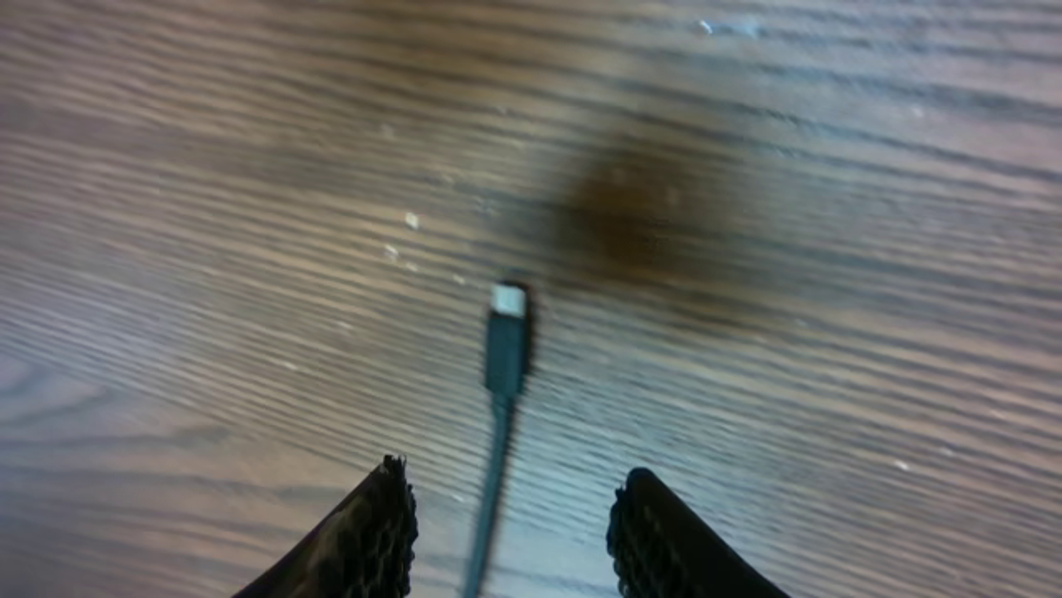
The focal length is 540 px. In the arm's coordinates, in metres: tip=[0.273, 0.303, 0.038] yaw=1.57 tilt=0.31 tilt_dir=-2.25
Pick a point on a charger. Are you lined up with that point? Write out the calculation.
Charger: pixel (500, 412)
Where the gripper would land: (570, 391)
Offset right in the picture ~ -0.019 m
Offset up in the picture ~ -0.007 m
Picture right, in the arm's axes = (cos(yaw), sin(yaw)) = (cos(1.57), sin(1.57)) = (0.001, 1.000)
Picture up, in the arm's axes = (-sin(yaw), cos(yaw)) = (-1.000, 0.001)
Move = offset right * picture right + offset up * picture up = -0.019 * (0.001, 1.000) + (-0.007) * (-1.000, 0.001) = (0.007, -0.019) m
Target = tip + move = (0.273, 0.303) + (0.007, -0.019) = (0.280, 0.284) m
Length of the move = sqrt(0.007**2 + (-0.019)**2) = 0.02025 m
Lined up (within 0.02 m)? 0.02025 >= 0.02, so no
